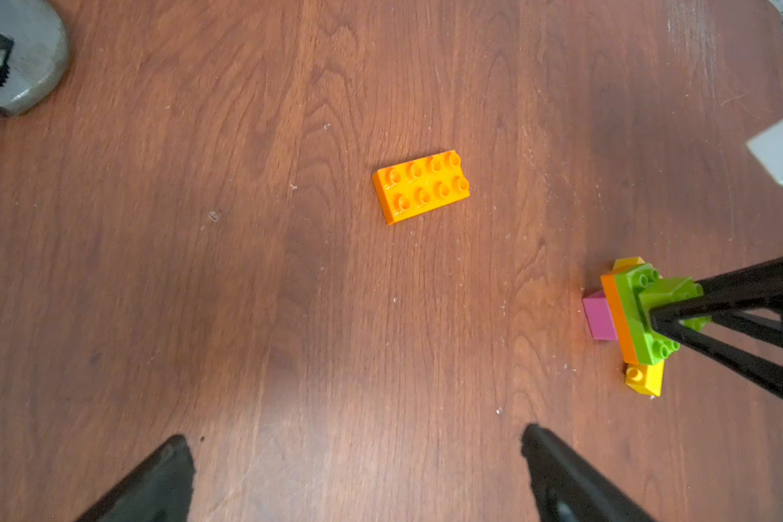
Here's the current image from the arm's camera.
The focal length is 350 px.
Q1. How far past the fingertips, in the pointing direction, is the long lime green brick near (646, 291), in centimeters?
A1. around 15.3 cm

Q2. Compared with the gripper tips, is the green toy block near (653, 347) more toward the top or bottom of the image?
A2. top

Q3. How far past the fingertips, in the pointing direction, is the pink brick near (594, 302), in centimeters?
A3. around 16.7 cm

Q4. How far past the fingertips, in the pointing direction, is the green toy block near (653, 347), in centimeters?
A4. around 14.1 cm

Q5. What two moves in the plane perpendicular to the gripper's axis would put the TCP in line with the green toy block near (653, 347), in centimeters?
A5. right 22.3 cm / down 9.6 cm

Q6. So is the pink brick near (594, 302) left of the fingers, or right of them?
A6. right

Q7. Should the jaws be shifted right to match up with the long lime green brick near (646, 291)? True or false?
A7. true

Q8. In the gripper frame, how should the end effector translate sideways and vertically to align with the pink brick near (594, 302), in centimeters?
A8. right 18.7 cm / down 7.6 cm

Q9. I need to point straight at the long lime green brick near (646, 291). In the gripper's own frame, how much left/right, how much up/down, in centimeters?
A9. right 21.1 cm / down 5.7 cm

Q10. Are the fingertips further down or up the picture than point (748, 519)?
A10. up

